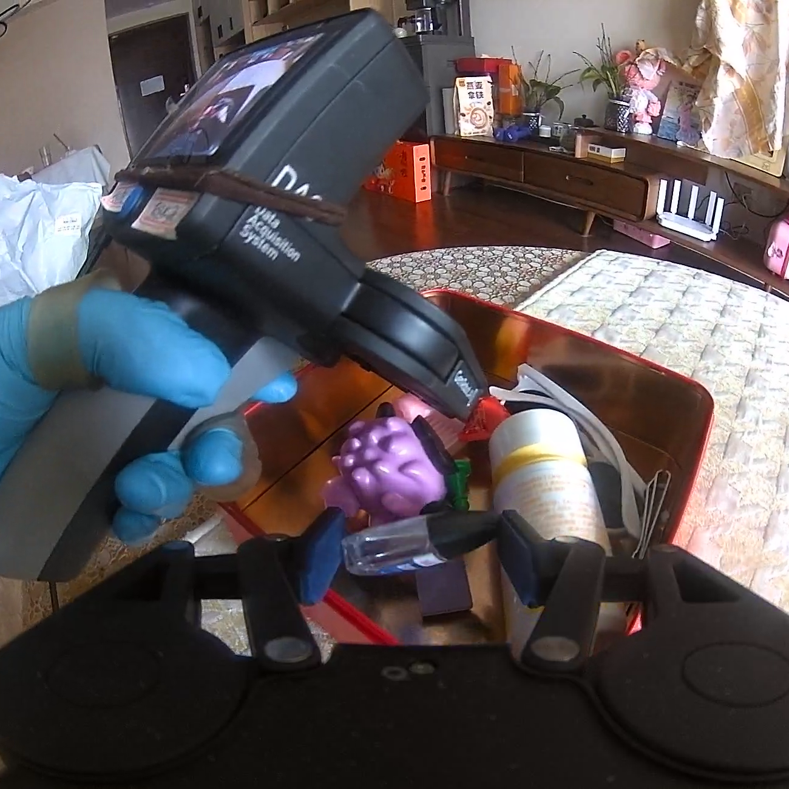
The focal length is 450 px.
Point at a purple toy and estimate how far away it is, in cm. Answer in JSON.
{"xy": [390, 477], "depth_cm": 18.3}
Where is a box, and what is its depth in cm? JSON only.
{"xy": [403, 176], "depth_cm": 207.2}
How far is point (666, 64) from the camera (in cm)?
116.4
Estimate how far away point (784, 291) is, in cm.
110.9
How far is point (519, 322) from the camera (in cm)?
25.0
